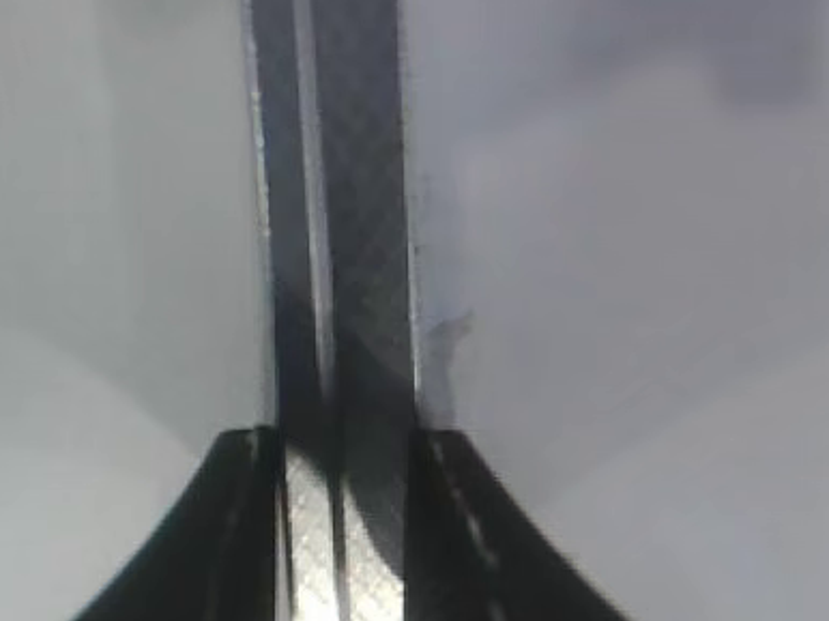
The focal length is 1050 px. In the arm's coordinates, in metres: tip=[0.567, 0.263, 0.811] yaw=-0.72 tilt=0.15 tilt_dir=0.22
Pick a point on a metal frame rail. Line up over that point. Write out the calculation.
Metal frame rail: pixel (333, 179)
Going straight down, the gripper lands at: (334, 469)
Gap right in the image ≈ -0.001 m
Gap up in the image ≈ 0.035 m
Image right, in the arm's axes = (cos(yaw), sin(yaw)) = (cos(-0.72), sin(-0.72)) = (0.752, -0.659)
Image up, in the arm's axes = (-sin(yaw), cos(yaw)) = (0.659, 0.752)
Move = gap right * image right + gap up * image up = -0.001 * (0.752, -0.659) + 0.035 * (0.659, 0.752) = (0.022, 0.027) m
Goal = tip + move = (0.567, 0.263) + (0.022, 0.027) = (0.589, 0.290) m
Length of the move = sqrt(0.022^2 + 0.027^2) = 0.035 m
Lined up before moving (within 0.02 m)? 0.035 >= 0.02, so no
